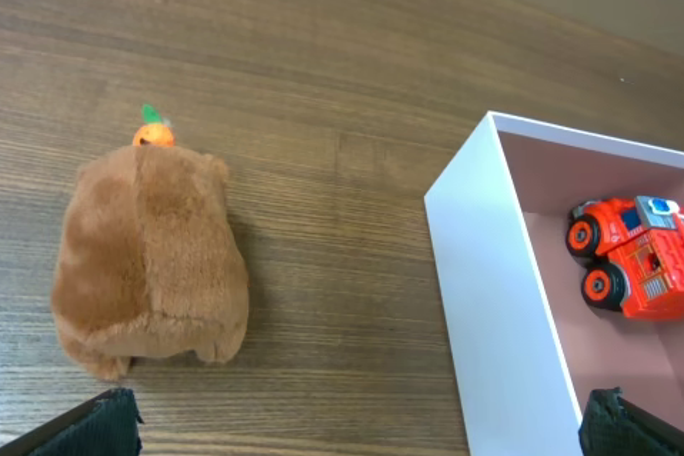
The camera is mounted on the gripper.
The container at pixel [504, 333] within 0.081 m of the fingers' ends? no
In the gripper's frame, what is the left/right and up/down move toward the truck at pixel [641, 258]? right by 0.189 m, down by 0.070 m
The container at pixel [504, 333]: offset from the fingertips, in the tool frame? right by 0.073 m, down by 0.070 m, forward by 0.122 m
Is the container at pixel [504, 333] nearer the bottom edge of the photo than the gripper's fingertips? no
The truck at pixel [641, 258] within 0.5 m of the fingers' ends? yes
